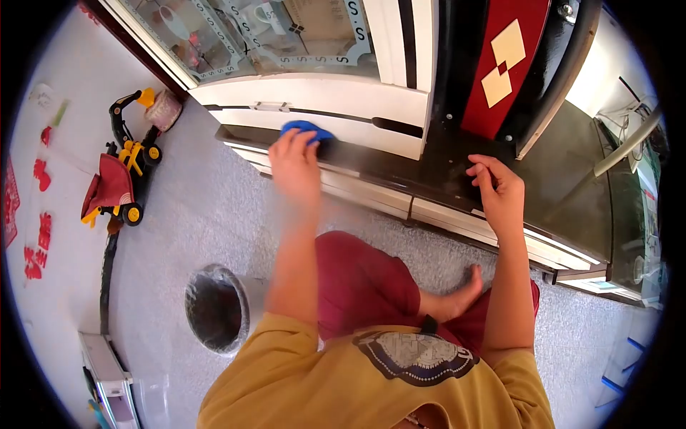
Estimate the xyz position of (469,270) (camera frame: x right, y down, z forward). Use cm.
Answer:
(42.2, 18.8, 60.6)

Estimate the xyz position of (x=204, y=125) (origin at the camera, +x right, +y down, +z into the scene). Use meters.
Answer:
(-0.897, -0.578, 1.174)

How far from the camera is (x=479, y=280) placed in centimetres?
53.8

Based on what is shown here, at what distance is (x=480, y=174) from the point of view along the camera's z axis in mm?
281

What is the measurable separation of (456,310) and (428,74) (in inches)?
23.65

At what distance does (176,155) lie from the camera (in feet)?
3.839

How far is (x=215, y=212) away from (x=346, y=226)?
0.629 m

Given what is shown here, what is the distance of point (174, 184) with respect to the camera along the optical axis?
42.65 inches

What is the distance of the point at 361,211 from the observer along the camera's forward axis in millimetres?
738

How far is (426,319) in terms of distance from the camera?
454 mm

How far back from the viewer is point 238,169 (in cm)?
95.6

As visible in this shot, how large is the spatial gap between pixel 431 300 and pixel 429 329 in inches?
7.03

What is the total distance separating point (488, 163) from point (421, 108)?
13.8 centimetres

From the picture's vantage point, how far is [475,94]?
0.830 ft

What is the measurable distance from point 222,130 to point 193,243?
64.6cm

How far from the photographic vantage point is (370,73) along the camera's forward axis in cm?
22.3

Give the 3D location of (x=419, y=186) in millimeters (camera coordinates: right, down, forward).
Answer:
(152, -49, 396)
